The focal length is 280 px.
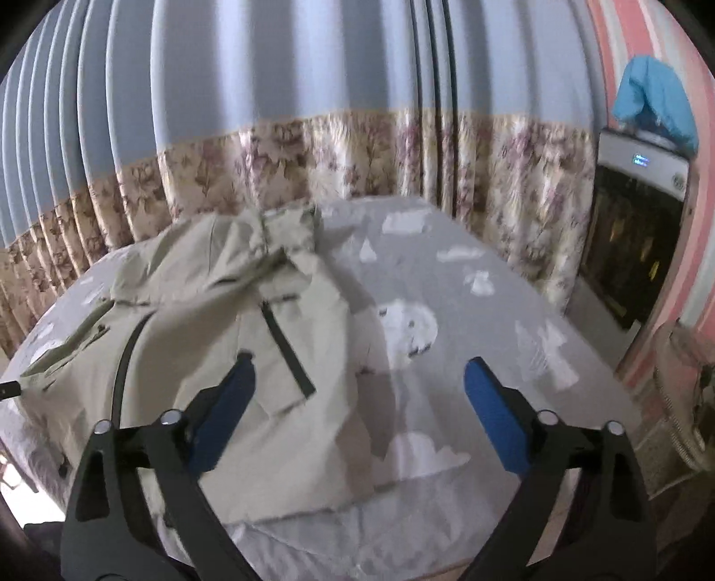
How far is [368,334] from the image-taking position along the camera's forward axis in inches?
10.55

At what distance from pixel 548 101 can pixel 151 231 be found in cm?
131.1

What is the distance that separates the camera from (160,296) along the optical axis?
33.6 cm

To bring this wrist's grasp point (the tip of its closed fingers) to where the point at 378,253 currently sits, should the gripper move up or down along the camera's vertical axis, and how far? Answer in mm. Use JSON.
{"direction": "up", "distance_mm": 86}

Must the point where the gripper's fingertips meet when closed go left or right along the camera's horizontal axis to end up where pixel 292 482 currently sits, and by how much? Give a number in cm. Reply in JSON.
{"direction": "left", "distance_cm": 3.9}

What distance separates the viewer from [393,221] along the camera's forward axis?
53.5 centimetres

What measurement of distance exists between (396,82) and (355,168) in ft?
0.95

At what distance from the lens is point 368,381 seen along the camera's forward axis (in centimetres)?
21.9

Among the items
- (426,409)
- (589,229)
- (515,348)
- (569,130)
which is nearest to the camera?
(426,409)

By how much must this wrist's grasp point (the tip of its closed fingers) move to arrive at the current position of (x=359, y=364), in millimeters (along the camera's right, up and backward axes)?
(0, -32, -107)

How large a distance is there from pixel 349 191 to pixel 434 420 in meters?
0.67

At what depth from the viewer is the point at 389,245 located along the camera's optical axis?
44.2 centimetres

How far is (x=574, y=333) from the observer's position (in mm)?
229

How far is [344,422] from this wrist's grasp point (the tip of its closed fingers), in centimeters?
5.8

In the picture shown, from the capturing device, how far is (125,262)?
0.35m

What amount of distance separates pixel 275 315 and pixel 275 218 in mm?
194

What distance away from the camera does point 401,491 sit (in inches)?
5.39

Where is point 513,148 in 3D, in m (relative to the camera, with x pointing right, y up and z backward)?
(0.465, 0.411, -0.652)

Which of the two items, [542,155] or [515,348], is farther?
[542,155]

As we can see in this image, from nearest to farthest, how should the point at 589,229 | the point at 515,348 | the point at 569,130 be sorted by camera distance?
the point at 515,348 → the point at 569,130 → the point at 589,229

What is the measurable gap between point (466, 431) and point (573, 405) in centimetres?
10.3

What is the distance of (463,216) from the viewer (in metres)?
0.82

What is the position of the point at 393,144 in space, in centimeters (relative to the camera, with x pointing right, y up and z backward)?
(10.7, 42.6, -74.6)

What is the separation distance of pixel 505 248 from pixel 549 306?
23.63 inches

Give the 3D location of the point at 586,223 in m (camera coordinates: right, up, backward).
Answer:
(0.743, 0.203, -0.649)

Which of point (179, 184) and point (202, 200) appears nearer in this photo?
point (179, 184)

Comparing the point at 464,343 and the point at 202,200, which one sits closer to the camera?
the point at 464,343
